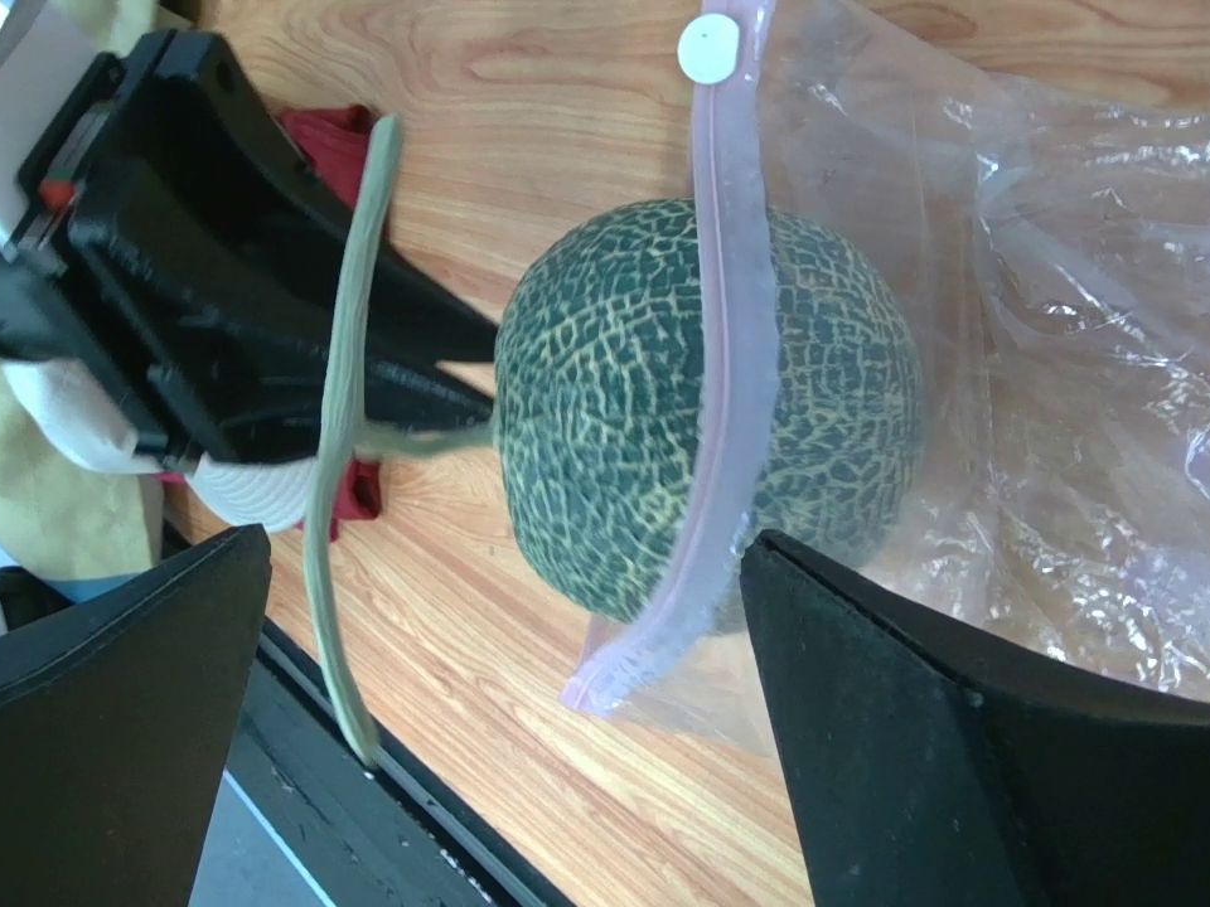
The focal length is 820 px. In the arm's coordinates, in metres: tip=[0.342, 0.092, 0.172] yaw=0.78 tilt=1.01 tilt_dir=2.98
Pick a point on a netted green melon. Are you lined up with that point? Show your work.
Netted green melon: pixel (599, 344)
Where the gripper would land if lowered vertically: (631, 510)
Offset right in the picture ≈ -0.008 m
Offset up in the picture ≈ 0.036 m
Picture right, in the arm's axes = (cos(yaw), sin(yaw)) = (cos(0.78), sin(0.78)) = (0.711, 0.703)
Picture up, in the arm's axes = (-sin(yaw), cos(yaw)) = (-0.703, 0.711)
Move = offset right * picture right + offset up * picture up = -0.008 * (0.711, 0.703) + 0.036 * (-0.703, 0.711) = (-0.031, 0.020) m
Target = tip + move = (0.342, 0.092) + (-0.031, 0.020) = (0.311, 0.112) m
Length of the move = sqrt((-0.031)^2 + 0.020^2) = 0.037 m
Lined up (within 0.02 m)? 0.037 >= 0.02, so no
